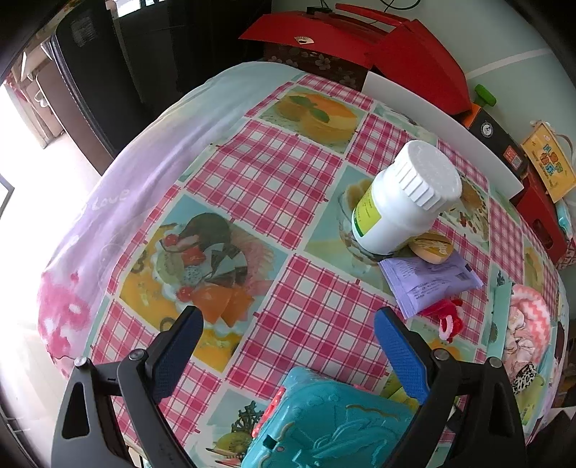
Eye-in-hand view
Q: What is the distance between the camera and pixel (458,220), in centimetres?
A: 22.6 cm or so.
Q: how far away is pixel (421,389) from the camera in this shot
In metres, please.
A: Looks like 0.058 m.
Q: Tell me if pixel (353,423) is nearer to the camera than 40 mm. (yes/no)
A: no
